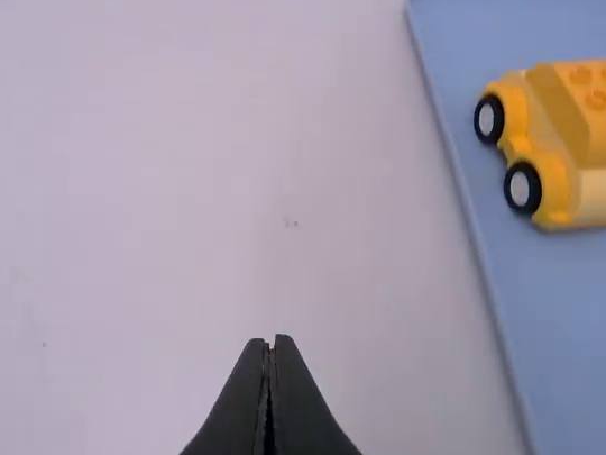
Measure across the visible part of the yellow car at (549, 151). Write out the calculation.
Actual span ≈ 8.2 cm
Endpoints: (549, 64), (549, 228)
Span in the image = 228 − 64 = 164 px
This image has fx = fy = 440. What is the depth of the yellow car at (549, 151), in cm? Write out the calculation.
Distance from the camera = focal length × actual span ÷ span in the image = 440 × 8.2 ÷ 164 = 22.0 cm
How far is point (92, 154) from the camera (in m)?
0.27
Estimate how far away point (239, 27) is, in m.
0.33
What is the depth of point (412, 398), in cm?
19.4
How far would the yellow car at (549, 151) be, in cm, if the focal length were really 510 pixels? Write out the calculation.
Distance from the camera = focal length × actual span ÷ span in the image = 510 × 8.2 ÷ 164 = 25.5 cm
